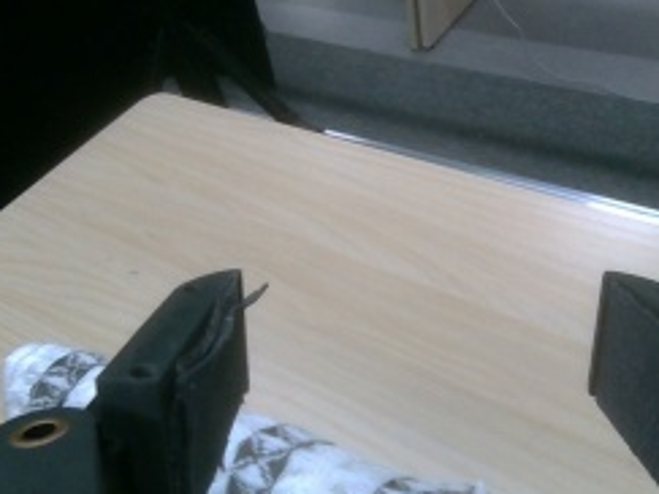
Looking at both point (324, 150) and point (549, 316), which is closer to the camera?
point (549, 316)

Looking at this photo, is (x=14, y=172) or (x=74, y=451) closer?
(x=74, y=451)

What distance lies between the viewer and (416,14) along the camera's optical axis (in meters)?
1.662

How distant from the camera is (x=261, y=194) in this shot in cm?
51.9

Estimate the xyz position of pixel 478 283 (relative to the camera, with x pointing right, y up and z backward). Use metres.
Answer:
(0.105, -0.026, -0.409)

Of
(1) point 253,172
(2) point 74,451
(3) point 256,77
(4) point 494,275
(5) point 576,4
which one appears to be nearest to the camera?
(2) point 74,451

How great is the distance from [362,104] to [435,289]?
1.307m

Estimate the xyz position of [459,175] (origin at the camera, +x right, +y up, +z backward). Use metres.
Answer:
(0.109, 0.060, -0.488)

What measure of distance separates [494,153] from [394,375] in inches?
45.37

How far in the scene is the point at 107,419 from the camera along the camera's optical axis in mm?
68

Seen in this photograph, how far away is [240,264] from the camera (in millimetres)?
466

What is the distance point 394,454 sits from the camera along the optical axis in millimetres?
338

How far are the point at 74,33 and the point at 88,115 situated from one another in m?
0.178

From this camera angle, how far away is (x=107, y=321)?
453mm

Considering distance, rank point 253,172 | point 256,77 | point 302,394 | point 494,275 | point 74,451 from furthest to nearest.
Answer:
1. point 256,77
2. point 253,172
3. point 494,275
4. point 302,394
5. point 74,451

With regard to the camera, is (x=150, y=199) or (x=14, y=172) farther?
(x=14, y=172)

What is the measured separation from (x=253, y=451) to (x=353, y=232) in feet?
1.076

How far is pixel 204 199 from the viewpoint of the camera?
0.528 m

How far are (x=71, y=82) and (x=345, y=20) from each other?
946mm

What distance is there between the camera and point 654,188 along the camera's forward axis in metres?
1.254

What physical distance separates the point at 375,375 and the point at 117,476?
1.045ft

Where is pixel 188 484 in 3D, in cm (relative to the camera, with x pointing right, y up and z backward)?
(-1.7, -3.0, -7.3)

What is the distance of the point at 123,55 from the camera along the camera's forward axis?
142.7 cm
